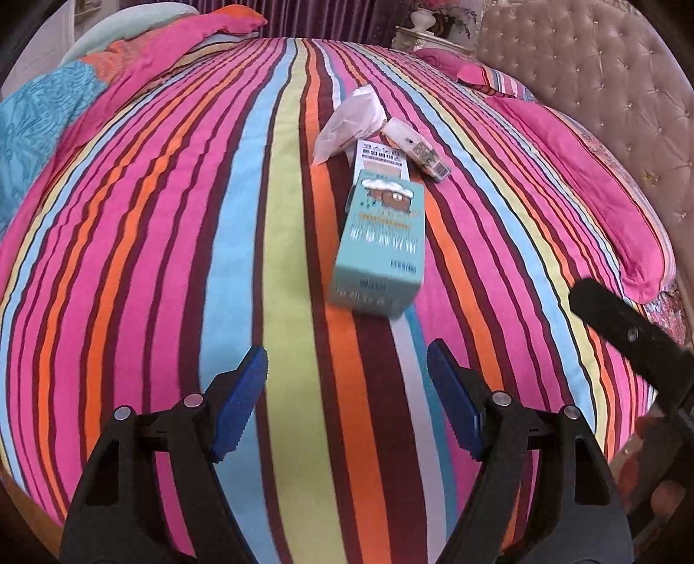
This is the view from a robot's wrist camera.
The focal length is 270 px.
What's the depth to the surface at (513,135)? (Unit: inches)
18.0 in

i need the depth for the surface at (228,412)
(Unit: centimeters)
7.0 cm

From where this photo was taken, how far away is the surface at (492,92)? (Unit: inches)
26.1 in

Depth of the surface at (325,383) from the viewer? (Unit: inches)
5.5 in

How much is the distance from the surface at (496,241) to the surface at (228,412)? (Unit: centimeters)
25.2 cm

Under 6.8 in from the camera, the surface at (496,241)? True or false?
false

